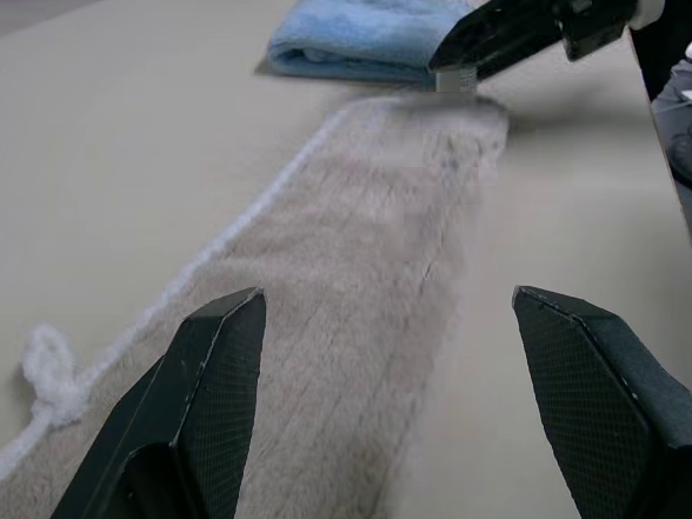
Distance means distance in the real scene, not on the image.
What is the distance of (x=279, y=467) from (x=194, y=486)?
0.238 feet

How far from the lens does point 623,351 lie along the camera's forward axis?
0.068 meters

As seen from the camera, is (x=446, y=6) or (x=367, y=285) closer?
(x=367, y=285)

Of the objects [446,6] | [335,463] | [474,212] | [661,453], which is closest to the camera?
[661,453]

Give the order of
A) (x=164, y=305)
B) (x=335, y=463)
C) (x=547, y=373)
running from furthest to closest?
1. (x=164, y=305)
2. (x=335, y=463)
3. (x=547, y=373)

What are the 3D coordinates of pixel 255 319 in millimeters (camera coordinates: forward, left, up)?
(96, 19, -12)

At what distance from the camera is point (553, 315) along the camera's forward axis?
8.3 cm

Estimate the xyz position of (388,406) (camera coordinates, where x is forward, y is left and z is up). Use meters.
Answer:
(0.142, -0.013, -0.045)

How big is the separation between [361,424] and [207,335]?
0.078 metres

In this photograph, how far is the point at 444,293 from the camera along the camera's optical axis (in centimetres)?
18.1

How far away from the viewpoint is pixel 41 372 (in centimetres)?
15.4

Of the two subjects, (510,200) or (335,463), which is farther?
(510,200)

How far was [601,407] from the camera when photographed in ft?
0.223

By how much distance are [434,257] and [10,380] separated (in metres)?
0.161

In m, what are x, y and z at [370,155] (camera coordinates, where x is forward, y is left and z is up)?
(0.264, -0.014, 0.059)

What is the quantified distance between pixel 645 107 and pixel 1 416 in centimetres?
39.3

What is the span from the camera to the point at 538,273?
19.4 cm

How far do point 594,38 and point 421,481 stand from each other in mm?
249

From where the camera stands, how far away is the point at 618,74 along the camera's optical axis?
0.364m

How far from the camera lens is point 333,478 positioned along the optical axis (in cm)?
12.6

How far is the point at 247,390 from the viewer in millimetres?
86

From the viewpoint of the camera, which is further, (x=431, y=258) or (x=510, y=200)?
(x=510, y=200)

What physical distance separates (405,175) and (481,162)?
0.151ft
